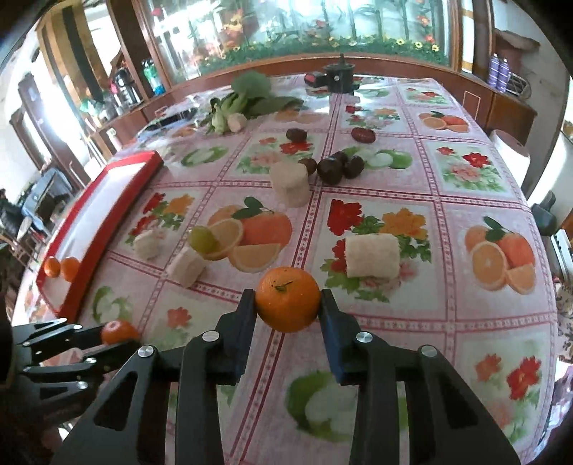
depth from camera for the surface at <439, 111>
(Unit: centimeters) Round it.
26
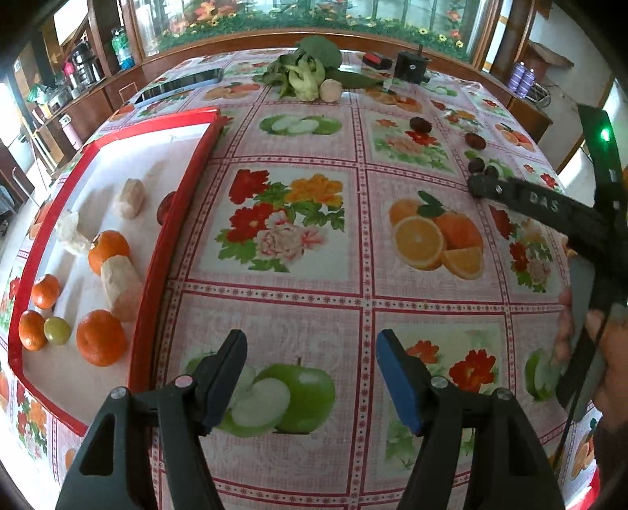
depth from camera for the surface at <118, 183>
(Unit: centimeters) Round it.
18
